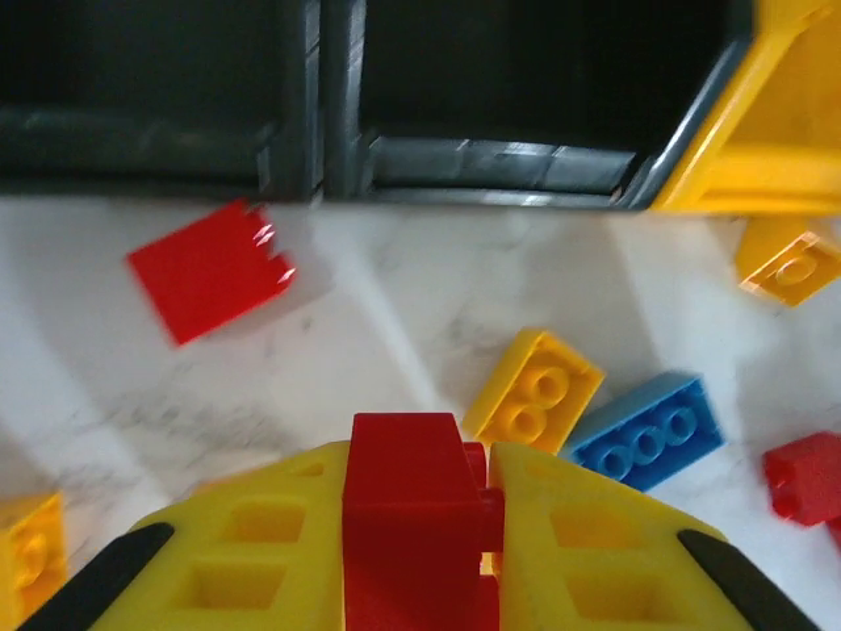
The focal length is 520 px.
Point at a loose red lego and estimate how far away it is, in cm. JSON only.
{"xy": [212, 271], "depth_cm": 15.6}
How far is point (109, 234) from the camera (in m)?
0.179
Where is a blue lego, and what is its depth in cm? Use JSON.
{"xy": [648, 441], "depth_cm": 20.3}
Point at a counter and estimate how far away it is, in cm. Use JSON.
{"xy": [394, 303], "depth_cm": 20.1}
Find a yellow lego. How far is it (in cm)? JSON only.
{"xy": [538, 389], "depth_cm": 19.3}
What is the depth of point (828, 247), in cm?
20.9
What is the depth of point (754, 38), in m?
0.144
